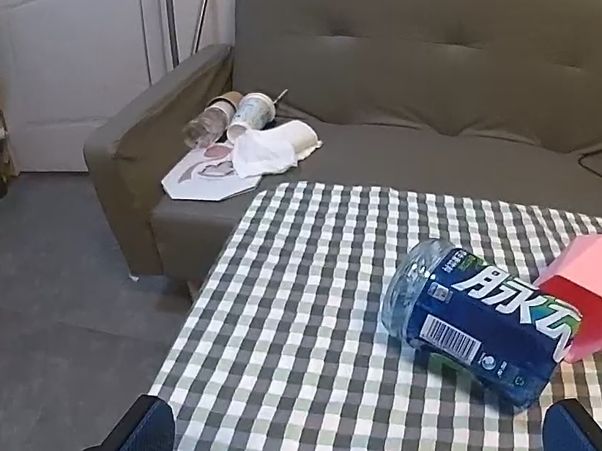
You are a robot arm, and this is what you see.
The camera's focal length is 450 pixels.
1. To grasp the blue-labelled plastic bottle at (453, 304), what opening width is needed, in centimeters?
6.3 centimeters
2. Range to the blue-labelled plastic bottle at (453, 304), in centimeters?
24.8 centimeters
